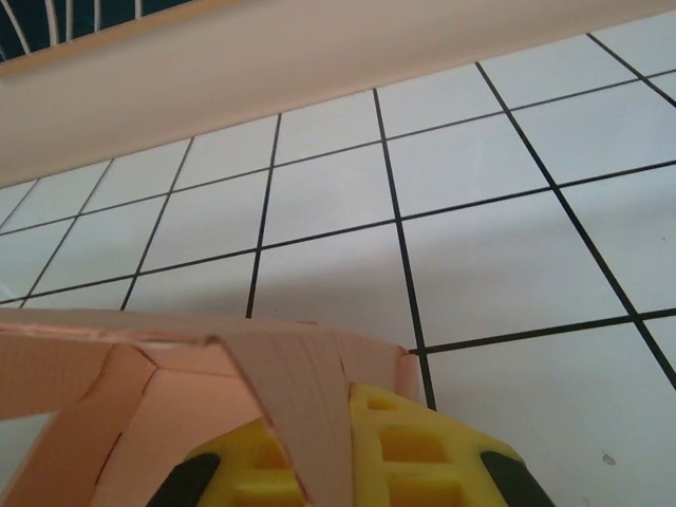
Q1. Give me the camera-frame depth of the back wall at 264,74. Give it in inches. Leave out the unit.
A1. 17.2

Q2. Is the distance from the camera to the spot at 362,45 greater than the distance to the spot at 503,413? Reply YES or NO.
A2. YES.

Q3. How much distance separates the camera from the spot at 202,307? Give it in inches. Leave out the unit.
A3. 10.7

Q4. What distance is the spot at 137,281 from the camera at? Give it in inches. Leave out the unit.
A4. 12.1

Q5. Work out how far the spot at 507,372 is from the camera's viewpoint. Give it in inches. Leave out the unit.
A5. 7.5

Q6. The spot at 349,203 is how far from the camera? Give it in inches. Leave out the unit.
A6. 12.0

